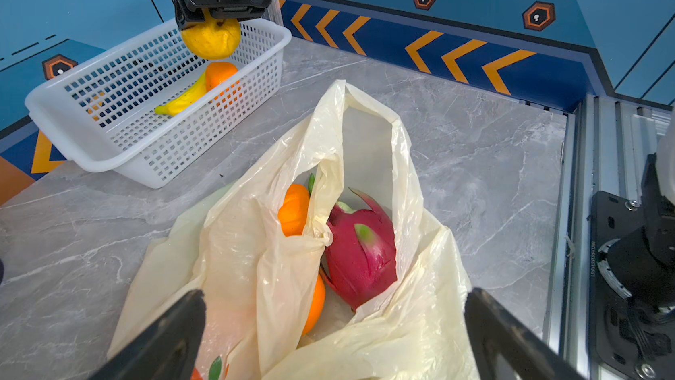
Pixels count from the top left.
- Which direction word would mislead someone about where the yellow lemon @ <212, 36> is relative to the pink dragon fruit @ <359, 248>, right or left?
= right
- After a horizontal flip of the image, would the yellow lemon @ <212, 36> sit on the right side of the pink dragon fruit @ <359, 248>?
= yes
